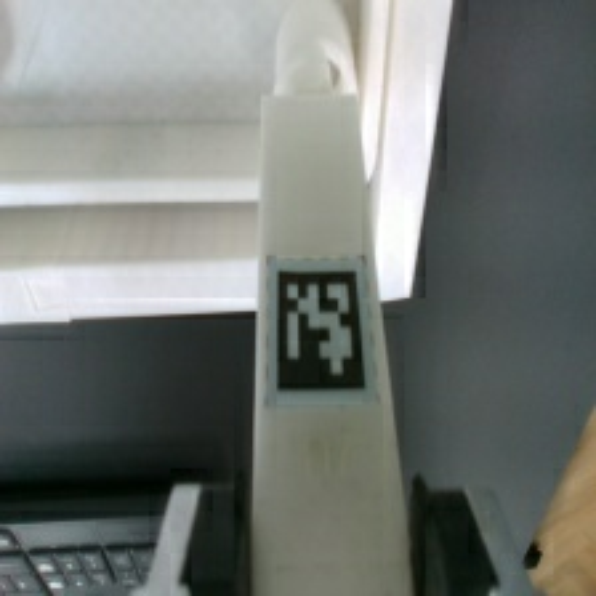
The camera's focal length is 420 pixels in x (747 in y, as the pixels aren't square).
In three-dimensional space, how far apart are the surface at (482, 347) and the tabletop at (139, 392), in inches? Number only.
9.0
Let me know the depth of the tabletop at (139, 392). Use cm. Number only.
28.6
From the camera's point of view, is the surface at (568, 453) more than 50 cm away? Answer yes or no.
no
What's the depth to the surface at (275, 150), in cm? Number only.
10.3
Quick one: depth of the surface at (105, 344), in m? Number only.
0.266
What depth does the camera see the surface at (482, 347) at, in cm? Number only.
27.6
